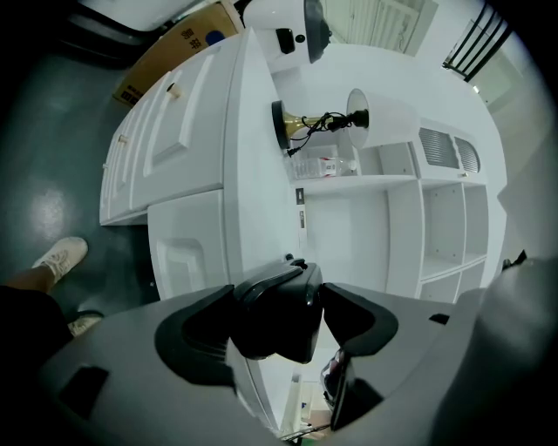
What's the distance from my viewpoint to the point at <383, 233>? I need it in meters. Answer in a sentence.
The point at <383, 233> is at a depth of 0.554 metres.
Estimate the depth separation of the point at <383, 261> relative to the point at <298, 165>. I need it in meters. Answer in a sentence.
Behind the point at <298, 165>, at a greater camera distance, sits the point at <383, 261>, by 0.189 metres.
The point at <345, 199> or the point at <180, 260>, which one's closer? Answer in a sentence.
Checking the point at <180, 260> against the point at <345, 199>, the one with less depth is the point at <180, 260>.
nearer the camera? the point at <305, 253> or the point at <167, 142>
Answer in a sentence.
Between the point at <167, 142> and the point at <305, 253>, the nearer to the camera turns out to be the point at <167, 142>.
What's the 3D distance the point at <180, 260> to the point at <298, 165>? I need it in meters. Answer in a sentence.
The distance separating the point at <180, 260> and the point at <298, 165> is roughly 0.360 metres.
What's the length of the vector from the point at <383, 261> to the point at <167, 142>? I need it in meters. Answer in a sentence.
Measured point to point, the point at <383, 261> and the point at <167, 142> are 0.853 metres apart.
